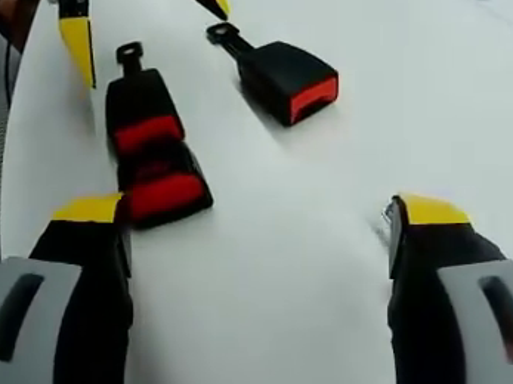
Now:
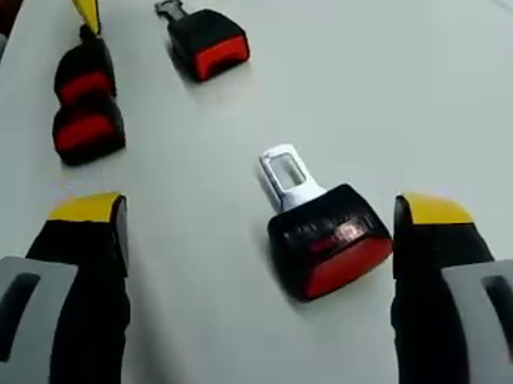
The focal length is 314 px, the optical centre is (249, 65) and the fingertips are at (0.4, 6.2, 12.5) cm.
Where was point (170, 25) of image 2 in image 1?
[237, 57]
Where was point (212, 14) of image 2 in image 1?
[288, 47]
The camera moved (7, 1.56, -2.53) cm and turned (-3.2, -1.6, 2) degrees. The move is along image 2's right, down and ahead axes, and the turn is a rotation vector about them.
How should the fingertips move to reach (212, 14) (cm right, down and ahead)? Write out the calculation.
In image 1: (288, 47)
Lens distortion: small
Without the rotation = (288, 47) rotated by (3.2, 1.6, -2) degrees = (296, 28)
Parallax in x = 296 - 212 = 84 px
Pixels from centre = 296 - 249 = 47 px
Depth = (focal length · move right - pixels from centre · move ahead) / parallax = (314 · 7 - 47 · (-2.53)) / 84 = (2198 - (-118.91)) / 84 = 2316.91 / 84 = 27.6 cm
Right of the camera ≈ -3.4 cm
Down from the camera ≈ -4.6 cm
From the fingertips = (right, down, depth) - fingertips = (-3.4, -4.6, 27.6) - (0.4, 6.2, 12.5) = (-3.8, -10.8, 15.1) cm
Is that point where the fingertips would close? no
